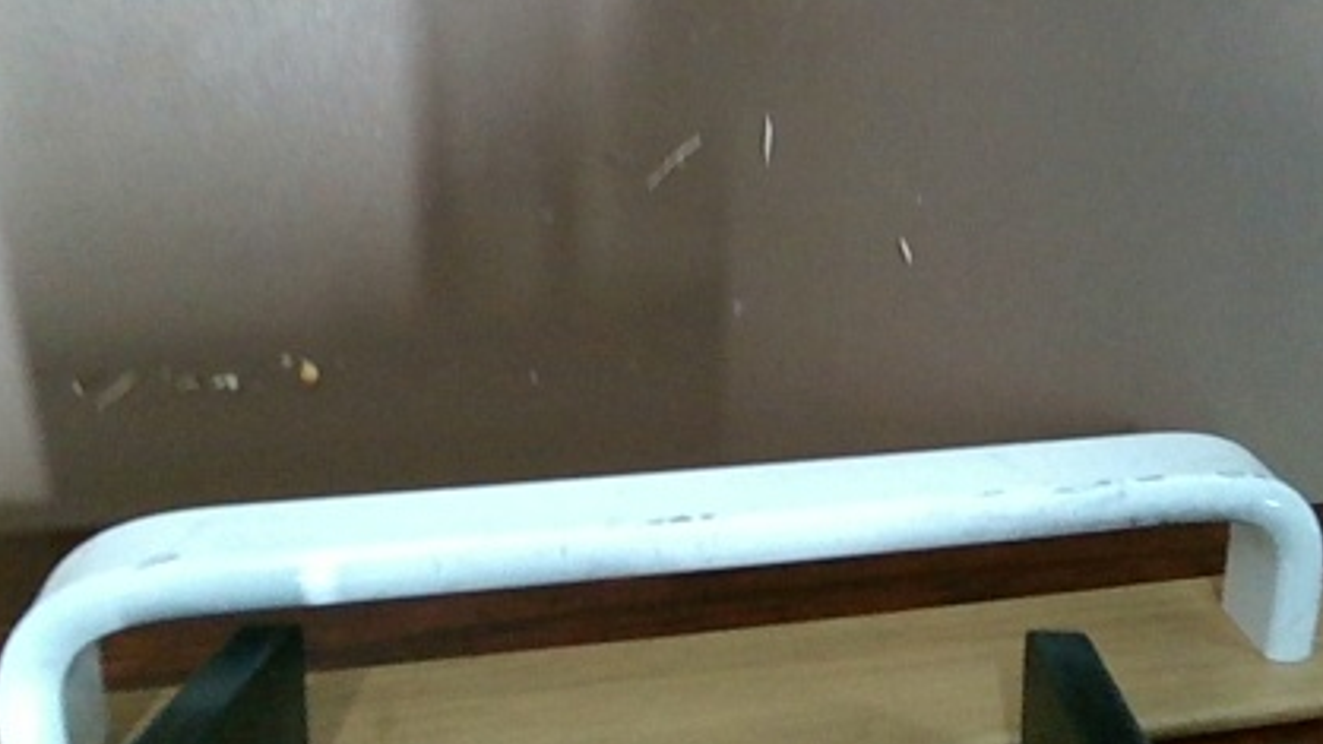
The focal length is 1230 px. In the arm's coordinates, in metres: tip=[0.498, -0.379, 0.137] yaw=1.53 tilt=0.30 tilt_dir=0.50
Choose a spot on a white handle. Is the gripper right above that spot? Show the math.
White handle: at (311, 552)
Where the gripper would land: (601, 256)
Offset right in the image ≈ -0.043 m
Offset up in the image ≈ 0.022 m (measured parallel to the ground, though from here the point appears below the landing spot)
Image right, in the arm's axes = (cos(yaw), sin(yaw)) = (cos(1.53), sin(1.53)) = (0.041, 0.999)
Image up, in the arm's axes = (-sin(yaw), cos(yaw)) = (-0.999, 0.041)
Move = offset right × image right + offset up × image up = -0.043 × (0.041, 0.999) + 0.022 × (-0.999, 0.041) = (-0.024, -0.042) m
Goal = tip + move = (0.498, -0.379) + (-0.024, -0.042) = (0.474, -0.421) m
Distance to move = √((-0.024)² + (-0.042)²) = 0.048 m
Lined up (within 0.02 m)? 0.048 ≥ 0.02, so no
